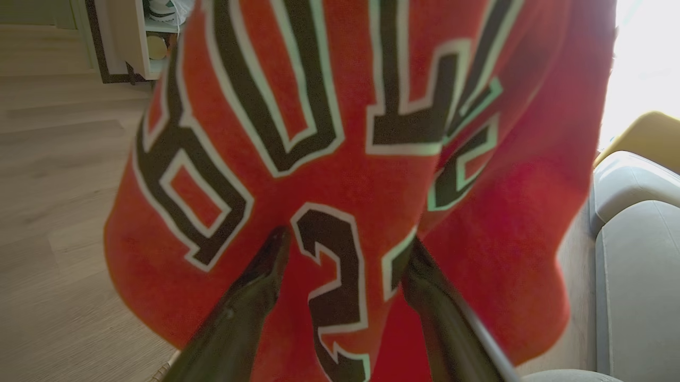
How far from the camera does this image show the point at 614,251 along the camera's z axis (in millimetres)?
1011

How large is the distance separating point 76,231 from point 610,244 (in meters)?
1.835

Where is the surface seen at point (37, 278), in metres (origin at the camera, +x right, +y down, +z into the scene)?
(-0.599, 0.175, 0.506)

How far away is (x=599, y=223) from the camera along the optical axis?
4.495 ft

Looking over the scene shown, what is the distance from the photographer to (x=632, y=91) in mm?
2647

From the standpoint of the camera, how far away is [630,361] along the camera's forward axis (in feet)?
1.944

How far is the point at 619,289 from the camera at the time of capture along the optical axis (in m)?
0.818

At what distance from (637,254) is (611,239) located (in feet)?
0.944

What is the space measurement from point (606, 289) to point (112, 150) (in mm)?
1732

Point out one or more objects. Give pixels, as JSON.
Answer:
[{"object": "jersey", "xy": [340, 159]}]

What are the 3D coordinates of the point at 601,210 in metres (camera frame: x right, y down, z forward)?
(1.394, 0.105, 1.369)

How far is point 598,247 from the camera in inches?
46.55

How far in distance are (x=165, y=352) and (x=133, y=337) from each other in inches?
2.67

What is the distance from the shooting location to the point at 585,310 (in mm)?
941

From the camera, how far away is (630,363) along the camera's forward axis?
0.586m

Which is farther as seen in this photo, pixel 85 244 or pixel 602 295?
pixel 602 295
